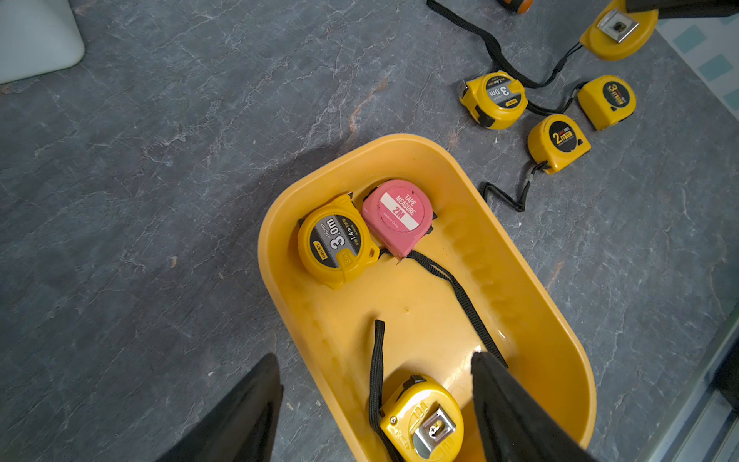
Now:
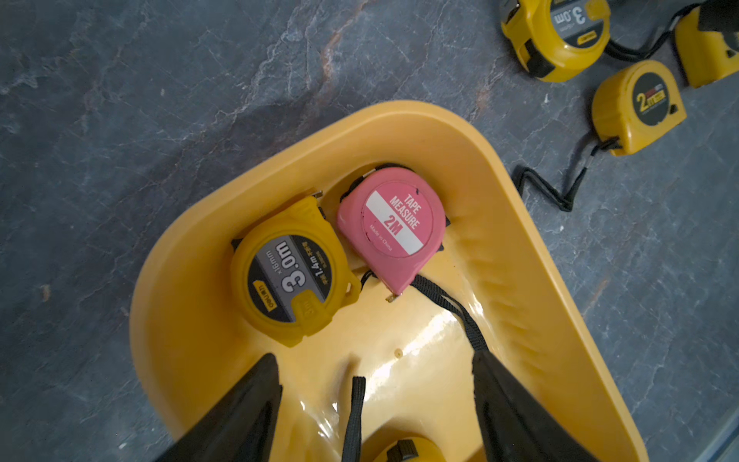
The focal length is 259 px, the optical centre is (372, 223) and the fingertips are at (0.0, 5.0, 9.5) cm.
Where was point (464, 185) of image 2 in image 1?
[442, 187]
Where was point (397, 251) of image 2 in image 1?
[402, 228]
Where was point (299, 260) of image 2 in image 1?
[341, 229]
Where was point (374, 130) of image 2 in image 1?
[382, 153]
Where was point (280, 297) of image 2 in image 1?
[329, 251]
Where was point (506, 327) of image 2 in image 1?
[484, 289]
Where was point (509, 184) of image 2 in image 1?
[470, 184]
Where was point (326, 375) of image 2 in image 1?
[355, 324]
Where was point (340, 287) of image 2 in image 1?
[366, 248]
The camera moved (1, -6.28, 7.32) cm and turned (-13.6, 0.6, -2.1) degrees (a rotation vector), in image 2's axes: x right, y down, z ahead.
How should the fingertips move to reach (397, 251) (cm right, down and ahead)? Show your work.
In image 1: (402, 228)
Lens distortion: small
With the camera's turn undone = (402, 228) rotated by (13.6, -0.6, 2.1) degrees = (401, 167)
Parallax in y = 167 - 251 = -84 px
Pixels from centre = 167 - 223 = -56 px
Depth = (focal length * move down - pixels from centre * move ahead) / parallax = (259 * (-6.28) - (-56) * 7.32) / (-84) = (-1626.52 - (-409.92)) / (-84) = -1216.6 / (-84) = 14.5 cm
Right of the camera = (x - centre x) * depth / focal length = (397 - 372) * 14.5 / 259 = 1.4 cm
Down from the camera = (y - centre y) * depth / focal length = (251 - 223) * 14.5 / 259 = 1.6 cm
Offset = (right, down, depth) - fingertips = (1.4, 1.6, 14.5) - (0.0, 5.0, 9.5) = (1.4, -3.4, 5.0) cm
Is that point where the fingertips would close? no
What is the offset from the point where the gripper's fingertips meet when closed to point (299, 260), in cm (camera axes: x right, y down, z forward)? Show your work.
In image 1: (341, 229)
Lens distortion: small
With the camera's turn undone = (341, 229) rotated by (13.6, -0.6, 2.1) degrees = (338, 165)
Parallax in y = 165 - 260 = -95 px
Pixels from centre = 165 - 223 = -58 px
Depth = (focal length * move down - pixels from centre * move ahead) / parallax = (259 * (-6.28) - (-58) * 7.32) / (-95) = (-1626.52 - (-424.56)) / (-95) = -1201.96 / (-95) = 12.7 cm
Right of the camera = (x - centre x) * depth / focal length = (299 - 372) * 12.7 / 259 = -3.6 cm
Down from the camera = (y - centre y) * depth / focal length = (260 - 223) * 12.7 / 259 = 1.8 cm
Offset = (right, down, depth) - fingertips = (-3.6, 1.8, 12.7) - (0.0, 5.0, 9.5) = (-3.6, -3.2, 3.2) cm
Is that point where the fingertips would close? no
